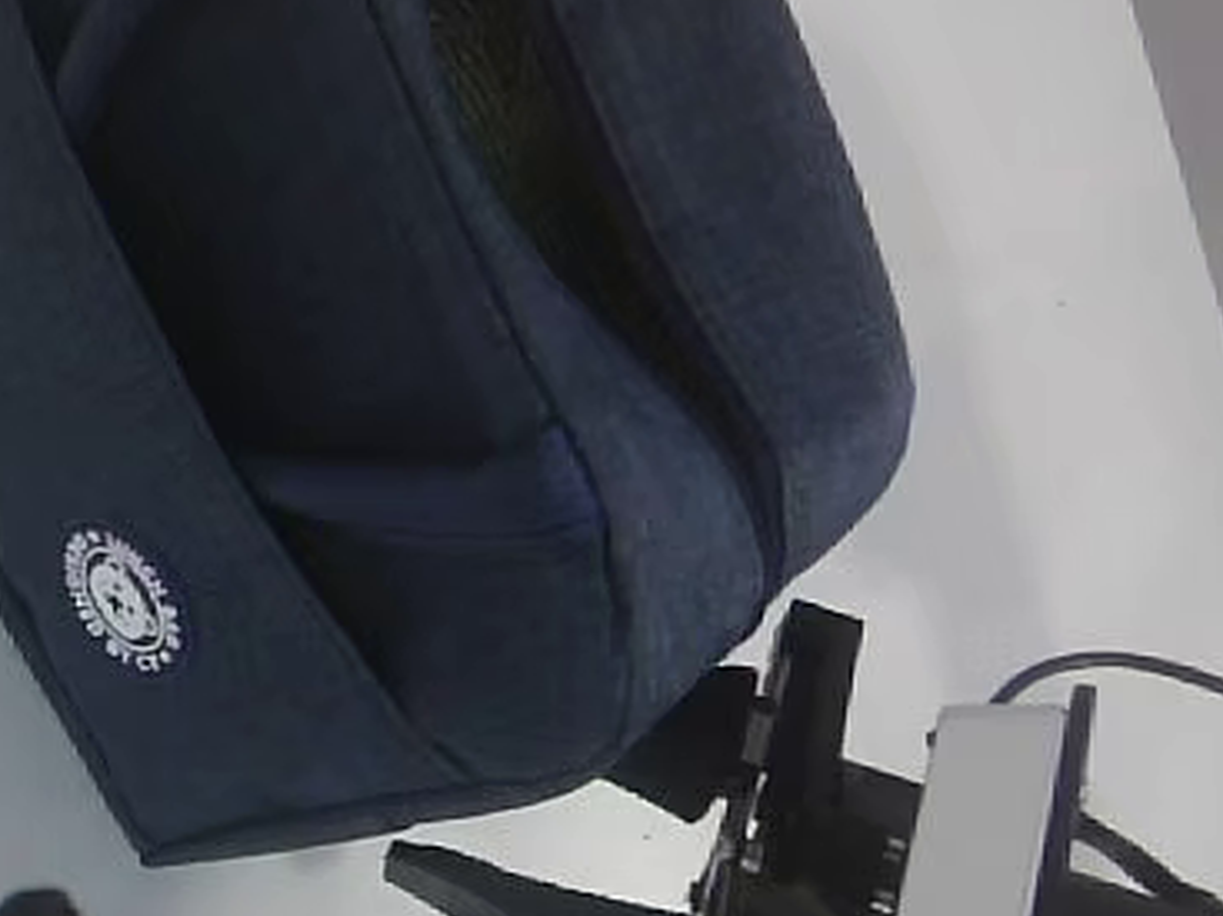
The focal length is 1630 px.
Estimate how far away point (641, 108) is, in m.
0.321
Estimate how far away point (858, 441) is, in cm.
32.3
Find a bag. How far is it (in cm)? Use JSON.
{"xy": [328, 234], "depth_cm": 27.9}
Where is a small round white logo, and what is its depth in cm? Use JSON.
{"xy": [128, 611], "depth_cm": 35.2}
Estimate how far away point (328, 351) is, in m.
0.291
